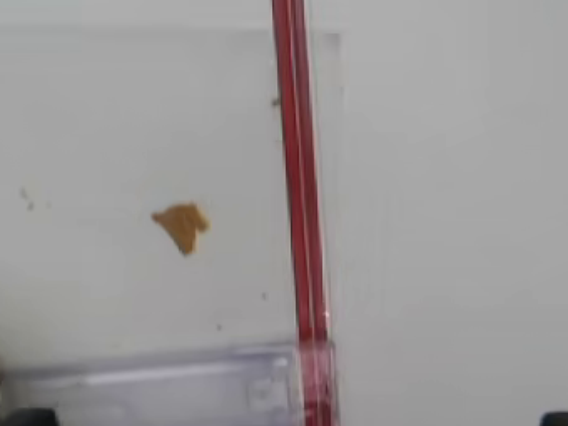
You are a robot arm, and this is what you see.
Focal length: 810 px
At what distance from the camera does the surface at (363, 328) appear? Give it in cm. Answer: Estimated at 28.7 cm.
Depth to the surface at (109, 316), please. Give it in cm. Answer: 28.2 cm.
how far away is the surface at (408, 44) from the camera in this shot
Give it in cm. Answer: About 26.9 cm.
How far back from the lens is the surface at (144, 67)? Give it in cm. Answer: I'd say 26.7 cm.
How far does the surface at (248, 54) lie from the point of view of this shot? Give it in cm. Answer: About 26.7 cm from the camera.
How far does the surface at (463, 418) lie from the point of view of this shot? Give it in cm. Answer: Estimated at 29.5 cm.
